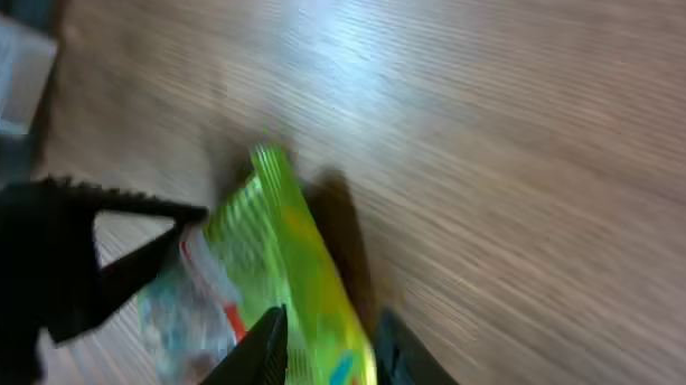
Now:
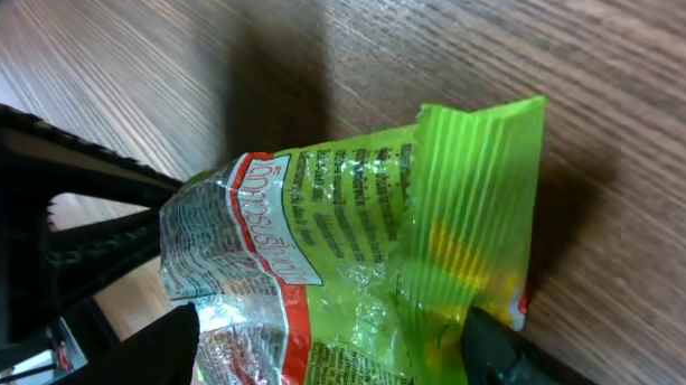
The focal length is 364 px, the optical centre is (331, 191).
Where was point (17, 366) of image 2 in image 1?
out of view
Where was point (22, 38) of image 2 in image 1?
hidden
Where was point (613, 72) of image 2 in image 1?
[441, 287]
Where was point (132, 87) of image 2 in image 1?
hidden
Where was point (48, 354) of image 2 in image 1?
out of view
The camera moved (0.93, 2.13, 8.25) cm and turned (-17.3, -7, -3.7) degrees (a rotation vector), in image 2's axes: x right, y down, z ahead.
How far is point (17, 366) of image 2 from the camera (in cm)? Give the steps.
Same point in image 1: out of view, so can't triangulate
Estimated depth ≈ 29.0 cm
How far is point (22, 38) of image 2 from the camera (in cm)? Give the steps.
Same point in image 1: hidden, so can't triangulate
Estimated depth ≈ 28.4 cm
